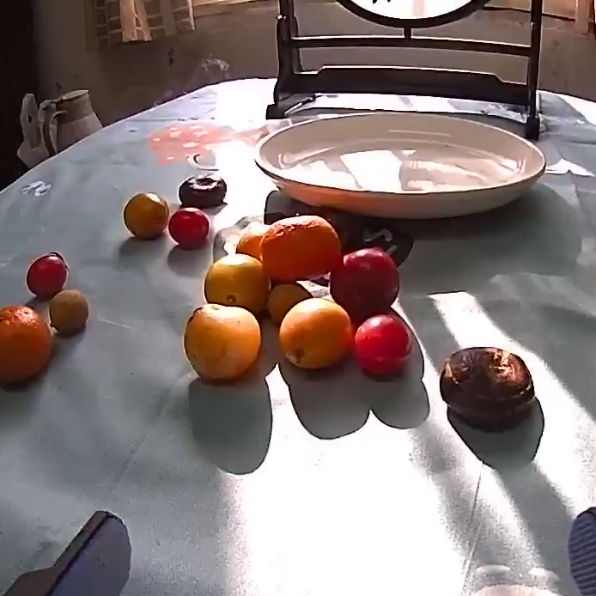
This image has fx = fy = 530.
[request] Would choosing the big orange at pixel [16, 340] be an error if the request was for whichever of the big orange at pixel [16, 340] and the wrinkled dark-brown fruit at pixel [484, 382] is further left in the image?
[reply] no
[request] Seen from the camera, does reaching the big orange at pixel [16, 340] from its right put the hand between the wrinkled dark-brown fruit at pixel [484, 382] and the big orange at pixel [16, 340]?
[reply] yes
